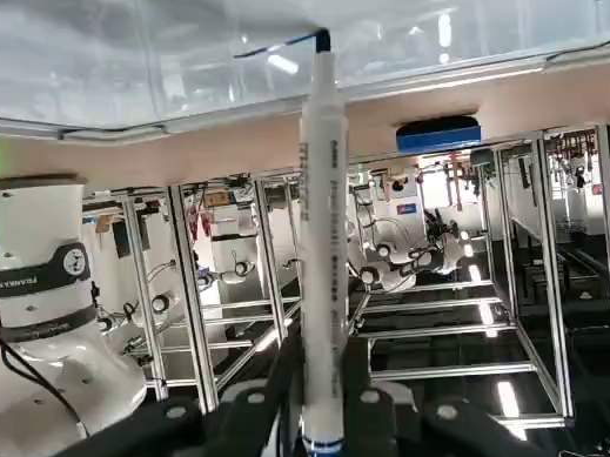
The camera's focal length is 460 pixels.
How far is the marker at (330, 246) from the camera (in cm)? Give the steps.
True size ~ 1.2 cm
Opposite edges: (304, 246), (346, 246)
Size in the image = 346 - 304 = 42 px
Depth = focal length * true size / size in the image = 460 * 1.2 / 42 = 13.1 cm
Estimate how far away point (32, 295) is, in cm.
60.3
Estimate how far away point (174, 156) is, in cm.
57.1
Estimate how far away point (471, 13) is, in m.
0.15
